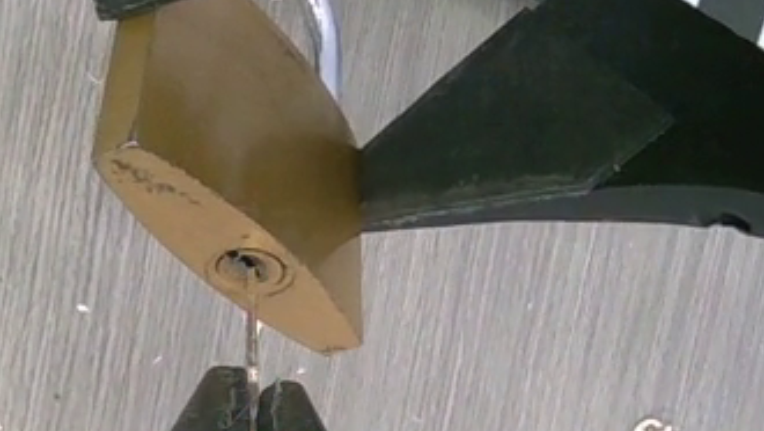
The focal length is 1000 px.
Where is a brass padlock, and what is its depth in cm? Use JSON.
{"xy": [223, 149], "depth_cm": 16.2}
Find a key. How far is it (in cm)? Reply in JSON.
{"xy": [654, 427], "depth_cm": 44.6}
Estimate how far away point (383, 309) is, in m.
0.388
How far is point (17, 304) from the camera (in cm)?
33.8
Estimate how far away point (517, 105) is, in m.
0.195
